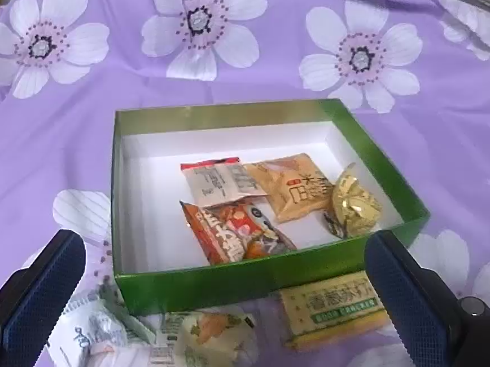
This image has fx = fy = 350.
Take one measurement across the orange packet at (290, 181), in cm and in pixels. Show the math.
Physical span ≈ 6.8 cm
Opposite edges: (284, 157), (300, 219)
Span in pixels = √((300 − 284)² + (219 − 157)²) = 64 px
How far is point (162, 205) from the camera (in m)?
0.349
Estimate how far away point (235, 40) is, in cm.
58.2
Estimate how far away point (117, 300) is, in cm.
24.4
